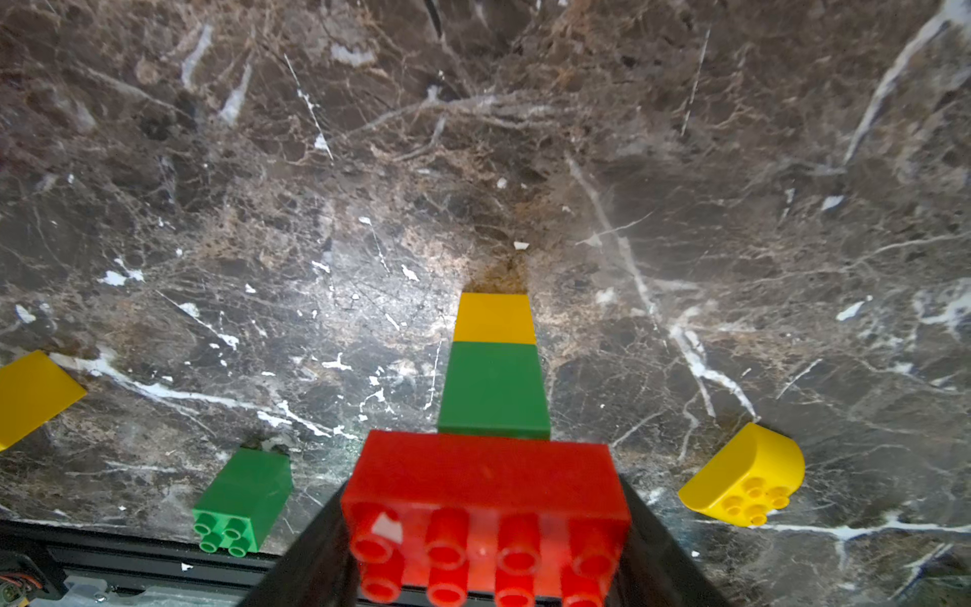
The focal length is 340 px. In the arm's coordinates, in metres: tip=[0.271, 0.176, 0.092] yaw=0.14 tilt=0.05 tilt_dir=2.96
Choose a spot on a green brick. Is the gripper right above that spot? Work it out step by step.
Green brick: at (493, 395)
Where the gripper would land: (486, 495)
Error right in the picture ≈ 0.002 m
Error up in the picture ≈ 0.018 m
Picture right, in the arm's axes = (cos(yaw), sin(yaw)) = (cos(0.14), sin(0.14)) = (0.990, 0.140)
Picture up, in the arm's axes = (-sin(yaw), cos(yaw)) = (-0.140, 0.990)
Move = error right * picture right + error up * picture up = 0.002 * (0.990, 0.140) + 0.018 * (-0.140, 0.990) = (-0.001, 0.018) m
New position = tip + move = (0.271, 0.176) + (-0.001, 0.018) = (0.270, 0.194) m
Distance to move = sqrt((-0.001)^2 + 0.018^2) = 0.018 m
Lined up (within 0.02 m)? 0.018 < 0.02, so yes
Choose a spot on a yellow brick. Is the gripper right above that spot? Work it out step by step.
Yellow brick: at (493, 319)
Where the gripper would land: (486, 495)
Error right in the picture ≈ 0.000 m
Error up in the picture ≈ 0.020 m
Picture right, in the arm's axes = (cos(yaw), sin(yaw)) = (cos(0.14), sin(0.14)) = (0.990, 0.140)
Picture up, in the arm's axes = (-sin(yaw), cos(yaw)) = (-0.140, 0.990)
Move = error right * picture right + error up * picture up = 0.000 * (0.990, 0.140) + 0.020 * (-0.140, 0.990) = (-0.003, 0.020) m
New position = tip + move = (0.271, 0.176) + (-0.003, 0.020) = (0.268, 0.196) m
Distance to move = sqrt((-0.003)^2 + 0.020^2) = 0.02022 m
Lined up (within 0.02 m)? 0.02022 >= 0.02, so no
